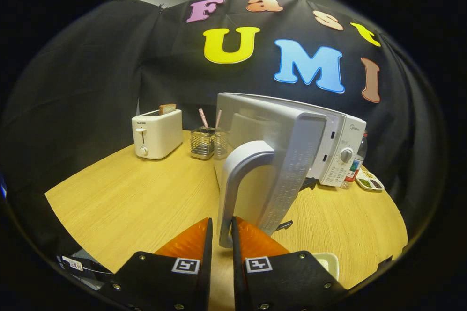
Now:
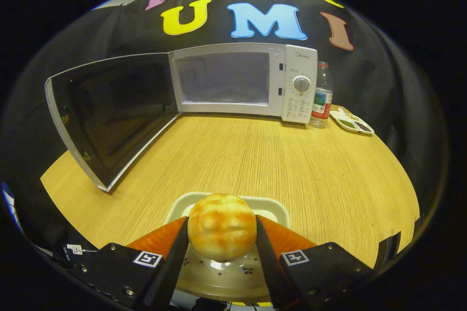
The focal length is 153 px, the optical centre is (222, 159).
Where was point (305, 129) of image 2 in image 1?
[335, 191]
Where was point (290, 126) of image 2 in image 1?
[325, 189]
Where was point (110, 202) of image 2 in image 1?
hidden
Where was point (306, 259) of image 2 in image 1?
on the gripper
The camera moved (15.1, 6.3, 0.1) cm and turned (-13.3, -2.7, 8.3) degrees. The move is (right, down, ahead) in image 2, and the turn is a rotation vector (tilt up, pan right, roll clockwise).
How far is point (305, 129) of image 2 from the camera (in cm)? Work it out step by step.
Same point in image 1: (335, 191)
Lens distortion: too large to triangulate
Estimated depth: about 36.6 cm
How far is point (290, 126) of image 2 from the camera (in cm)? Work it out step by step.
Same point in image 1: (325, 189)
Lens distortion: too large to triangulate
Estimated depth: about 37.8 cm
